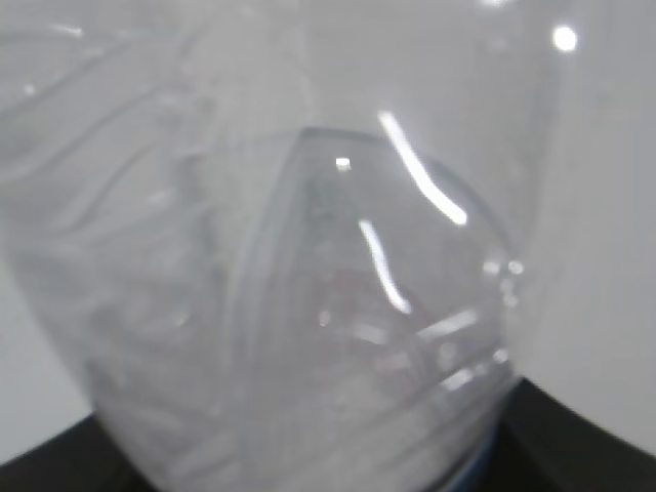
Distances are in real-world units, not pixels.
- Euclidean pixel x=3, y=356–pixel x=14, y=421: 35 millimetres.
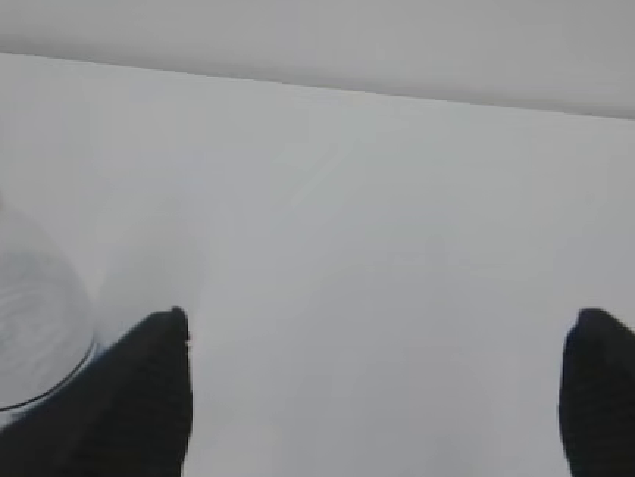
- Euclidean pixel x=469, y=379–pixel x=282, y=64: 342 millimetres.
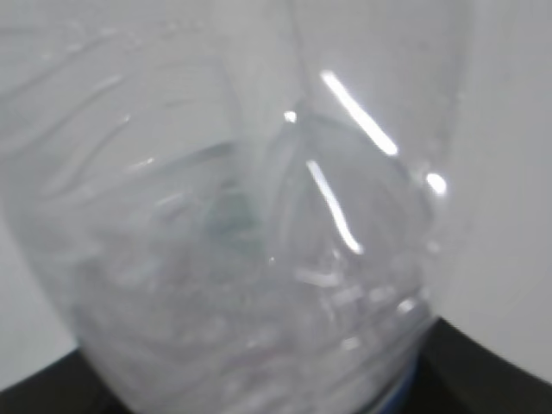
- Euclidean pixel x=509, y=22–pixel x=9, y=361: 408 millimetres.
